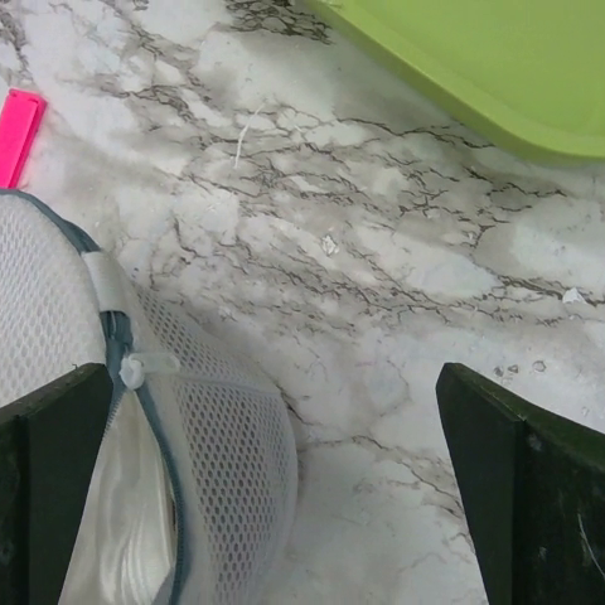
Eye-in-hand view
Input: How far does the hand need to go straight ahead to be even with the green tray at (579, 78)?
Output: about 177 mm
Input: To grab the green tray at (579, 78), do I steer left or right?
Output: right
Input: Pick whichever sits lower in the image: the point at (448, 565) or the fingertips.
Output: the point at (448, 565)
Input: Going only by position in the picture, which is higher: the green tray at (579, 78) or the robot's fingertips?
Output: the green tray at (579, 78)
